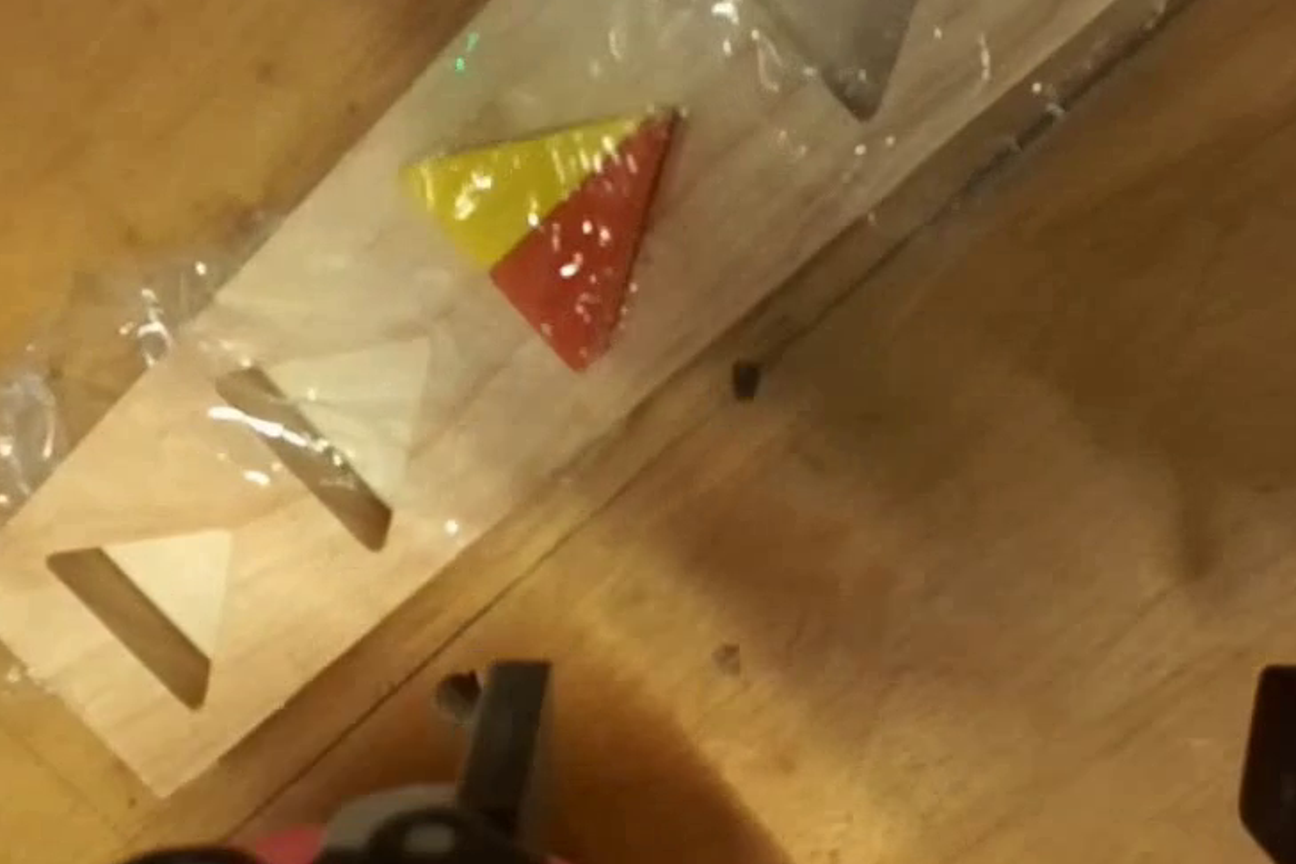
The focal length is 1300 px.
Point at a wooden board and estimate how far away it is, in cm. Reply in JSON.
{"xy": [619, 29], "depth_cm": 16.8}
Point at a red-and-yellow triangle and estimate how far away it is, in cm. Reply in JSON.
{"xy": [539, 201], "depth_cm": 16.4}
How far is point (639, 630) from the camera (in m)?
0.216
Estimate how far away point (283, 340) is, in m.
0.193
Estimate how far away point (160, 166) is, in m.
0.205
